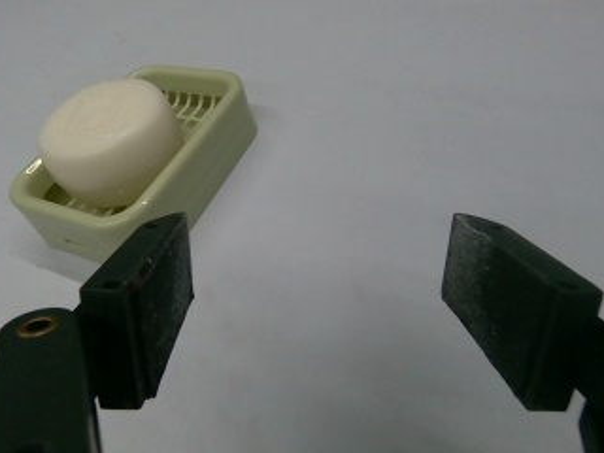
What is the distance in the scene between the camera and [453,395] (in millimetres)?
142

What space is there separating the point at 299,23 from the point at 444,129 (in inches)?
6.61

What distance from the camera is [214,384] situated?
6.07 inches

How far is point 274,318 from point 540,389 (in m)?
0.109

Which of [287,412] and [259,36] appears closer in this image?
[287,412]

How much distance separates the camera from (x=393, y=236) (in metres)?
0.186

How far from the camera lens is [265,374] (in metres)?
0.154

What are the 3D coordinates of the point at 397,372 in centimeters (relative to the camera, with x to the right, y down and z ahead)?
(3.4, 5.3, 14.9)

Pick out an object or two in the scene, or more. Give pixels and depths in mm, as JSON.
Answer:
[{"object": "round white soap bar", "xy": [110, 136], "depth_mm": 176}, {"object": "pale green slotted soap dish", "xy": [218, 119], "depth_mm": 207}]

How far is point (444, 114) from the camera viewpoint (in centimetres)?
23.3

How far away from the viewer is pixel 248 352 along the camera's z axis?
0.161 metres

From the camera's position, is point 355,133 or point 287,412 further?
point 355,133

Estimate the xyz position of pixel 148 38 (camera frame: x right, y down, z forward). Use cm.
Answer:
(-13.4, -16.4, 35.0)

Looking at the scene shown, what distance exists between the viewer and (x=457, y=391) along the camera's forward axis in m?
0.143

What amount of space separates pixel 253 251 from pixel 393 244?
63 mm

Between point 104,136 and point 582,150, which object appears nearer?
point 104,136

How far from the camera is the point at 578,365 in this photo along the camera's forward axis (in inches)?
2.84

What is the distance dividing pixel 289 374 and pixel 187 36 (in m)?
0.299
